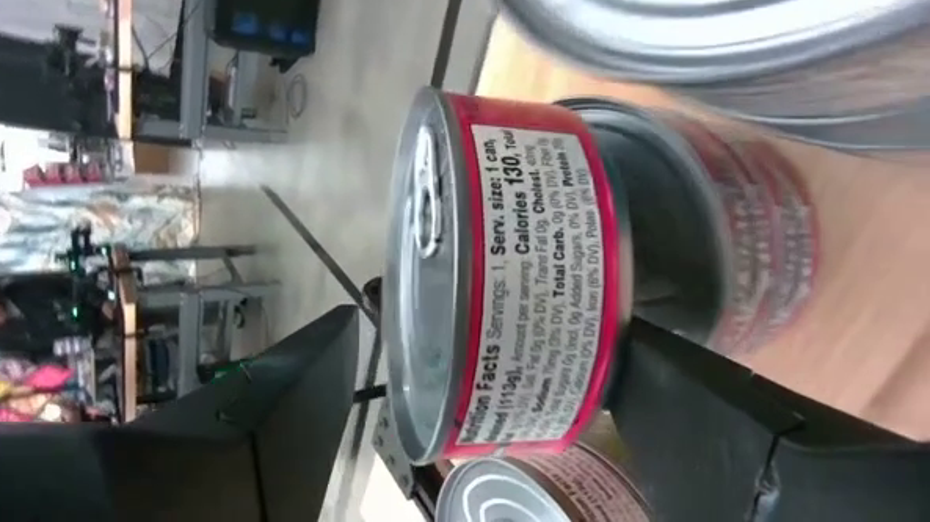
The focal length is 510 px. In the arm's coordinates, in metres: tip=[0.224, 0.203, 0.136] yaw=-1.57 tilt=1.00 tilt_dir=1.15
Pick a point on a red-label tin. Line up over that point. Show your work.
Red-label tin: pixel (515, 278)
Going straight down, the gripper lands at: (479, 333)
Offset right in the image ≈ 0.021 m
Offset up in the image ≈ 0.014 m
Image right, in the arm's axes = (cos(yaw), sin(yaw)) = (cos(-1.57), sin(-1.57)) = (0.001, -1.000)
Image up, in the arm's axes = (-sin(yaw), cos(yaw)) = (1.000, 0.001)
Move = offset right × image right + offset up × image up = 0.021 × (0.001, -1.000) + 0.014 × (1.000, 0.001) = (0.014, -0.021) m
New position = tip + move = (0.224, 0.203) + (0.014, -0.021) = (0.238, 0.182) m
Length of the move = √(0.014² + (-0.021)²) = 0.025 m
Lined up before moving (within 0.02 m)? 0.025 ≥ 0.02, so no
